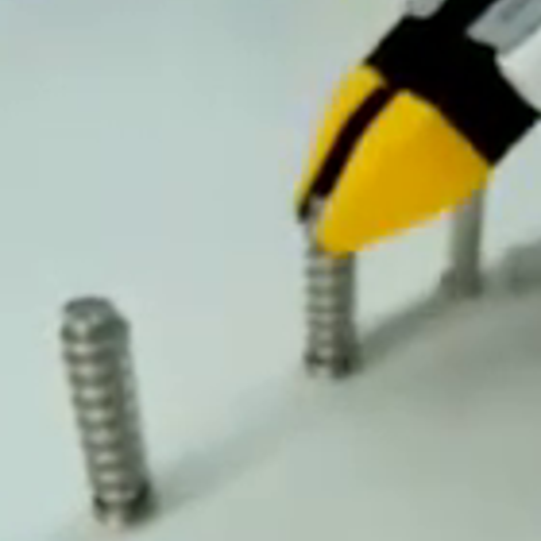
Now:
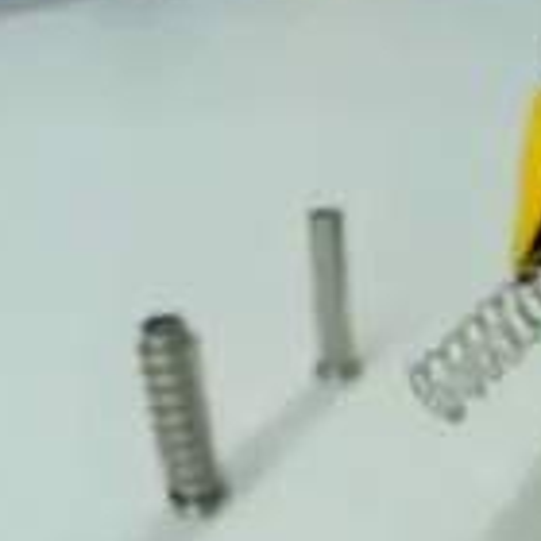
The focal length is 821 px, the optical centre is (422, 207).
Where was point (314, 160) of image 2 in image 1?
hidden
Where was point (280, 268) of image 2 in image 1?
hidden
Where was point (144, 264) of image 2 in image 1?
[284, 184]
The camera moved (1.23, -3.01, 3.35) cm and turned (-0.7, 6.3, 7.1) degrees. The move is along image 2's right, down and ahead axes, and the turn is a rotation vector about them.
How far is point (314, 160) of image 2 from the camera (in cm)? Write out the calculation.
Match in image 1: hidden, so can't triangulate
Depth ≈ 45.9 cm
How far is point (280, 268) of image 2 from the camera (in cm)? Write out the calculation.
Match in image 1: hidden, so can't triangulate
Depth ≈ 34.0 cm
